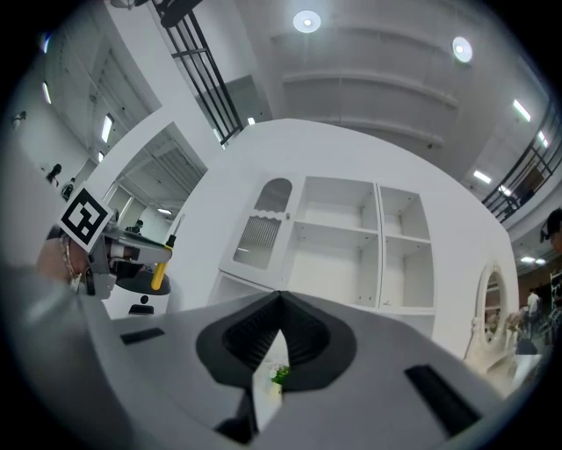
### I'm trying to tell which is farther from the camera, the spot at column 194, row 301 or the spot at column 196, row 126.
The spot at column 196, row 126, it's more distant.

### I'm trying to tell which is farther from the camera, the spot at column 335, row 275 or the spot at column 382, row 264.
The spot at column 335, row 275, it's more distant.

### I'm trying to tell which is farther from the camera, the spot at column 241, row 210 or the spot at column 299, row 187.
The spot at column 241, row 210, it's more distant.

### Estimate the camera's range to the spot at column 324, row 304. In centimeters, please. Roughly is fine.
8 cm.

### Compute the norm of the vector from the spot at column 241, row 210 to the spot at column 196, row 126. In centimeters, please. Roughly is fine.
I get 136 cm.

